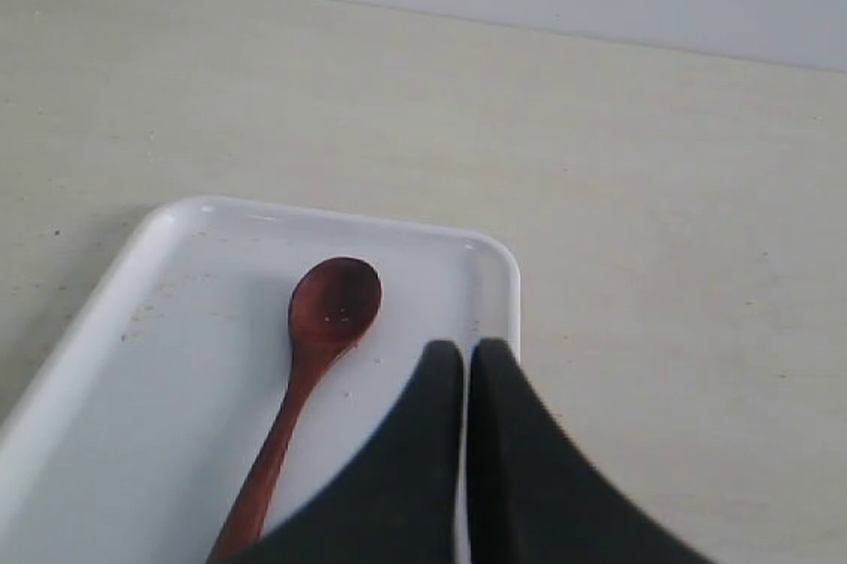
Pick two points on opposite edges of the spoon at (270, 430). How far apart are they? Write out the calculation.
Real size ≈ 14.4 cm
Edge pixels: (211, 550), (356, 260)
Size in the image = √((356 − 211)² + (550 − 260)²) = 324 px
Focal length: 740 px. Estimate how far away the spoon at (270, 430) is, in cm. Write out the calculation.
Depth = focal length × real size / size in the image = 740 × 14.4 / 324 = 32.9 cm
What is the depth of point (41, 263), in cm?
36.7
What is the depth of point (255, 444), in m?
0.30
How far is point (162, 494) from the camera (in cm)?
27.8
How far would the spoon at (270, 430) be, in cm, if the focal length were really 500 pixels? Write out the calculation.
Depth = focal length × real size / size in the image = 500 × 14.4 / 324 = 22.2 cm
